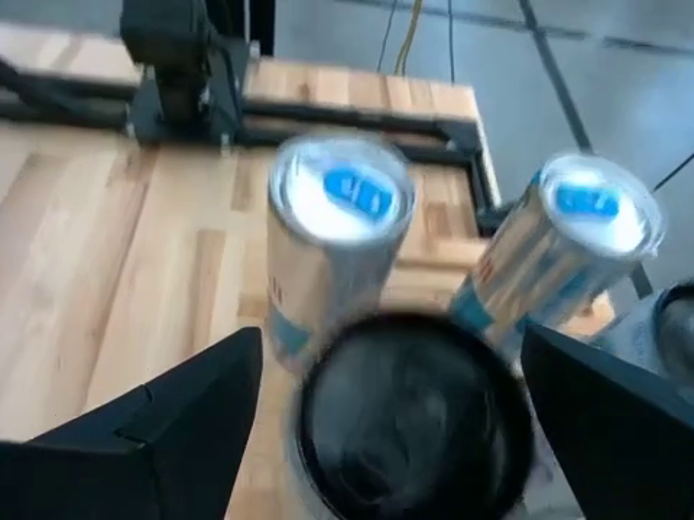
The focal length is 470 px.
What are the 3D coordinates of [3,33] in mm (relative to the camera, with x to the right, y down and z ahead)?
(-463, -305, 633)

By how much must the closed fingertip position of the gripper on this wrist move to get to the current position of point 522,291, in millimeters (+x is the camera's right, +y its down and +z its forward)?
(66, -5, 96)

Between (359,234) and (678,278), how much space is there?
2.02 meters

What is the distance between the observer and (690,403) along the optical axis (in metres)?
0.07

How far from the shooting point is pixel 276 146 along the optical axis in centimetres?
59.2

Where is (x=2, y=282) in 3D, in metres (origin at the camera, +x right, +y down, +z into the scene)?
(-0.327, 0.021, 0.444)

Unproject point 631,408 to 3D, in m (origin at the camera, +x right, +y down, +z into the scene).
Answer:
(0.044, 0.023, 0.071)

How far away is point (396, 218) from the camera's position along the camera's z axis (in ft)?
0.54

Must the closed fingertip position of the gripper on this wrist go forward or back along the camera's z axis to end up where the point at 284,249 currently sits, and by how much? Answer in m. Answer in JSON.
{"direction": "forward", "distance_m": 0.061}

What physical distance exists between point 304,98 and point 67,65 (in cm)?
31.3

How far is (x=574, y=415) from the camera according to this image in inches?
3.37

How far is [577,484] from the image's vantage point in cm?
8.5

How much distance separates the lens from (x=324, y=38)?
2.18m

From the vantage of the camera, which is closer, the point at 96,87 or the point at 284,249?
the point at 284,249

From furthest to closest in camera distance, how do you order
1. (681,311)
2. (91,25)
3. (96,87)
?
(91,25) → (96,87) → (681,311)

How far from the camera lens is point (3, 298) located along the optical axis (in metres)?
0.44

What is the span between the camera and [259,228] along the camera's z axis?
1.720 feet

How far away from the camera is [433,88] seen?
71.7cm

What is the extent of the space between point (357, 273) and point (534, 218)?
76 mm

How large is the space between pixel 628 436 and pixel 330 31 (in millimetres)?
2418

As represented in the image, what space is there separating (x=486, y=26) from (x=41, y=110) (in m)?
2.51

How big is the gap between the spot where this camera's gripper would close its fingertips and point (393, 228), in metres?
0.06

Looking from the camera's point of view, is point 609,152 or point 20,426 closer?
point 20,426

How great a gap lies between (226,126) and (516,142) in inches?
68.60

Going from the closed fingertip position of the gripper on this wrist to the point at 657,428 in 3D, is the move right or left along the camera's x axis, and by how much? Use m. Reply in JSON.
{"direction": "right", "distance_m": 0.033}

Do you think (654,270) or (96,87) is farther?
(654,270)

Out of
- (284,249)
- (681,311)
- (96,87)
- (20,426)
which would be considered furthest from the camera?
(96,87)
